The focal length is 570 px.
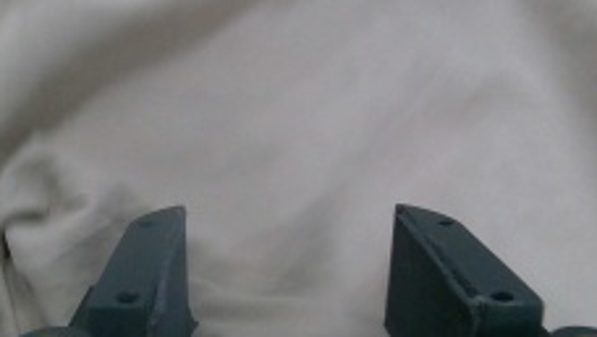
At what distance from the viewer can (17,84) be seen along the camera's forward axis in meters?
0.12

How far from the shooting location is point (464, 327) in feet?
0.25

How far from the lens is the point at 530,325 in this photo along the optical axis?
0.07 m

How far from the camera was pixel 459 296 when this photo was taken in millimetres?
79

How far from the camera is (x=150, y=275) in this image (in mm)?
77
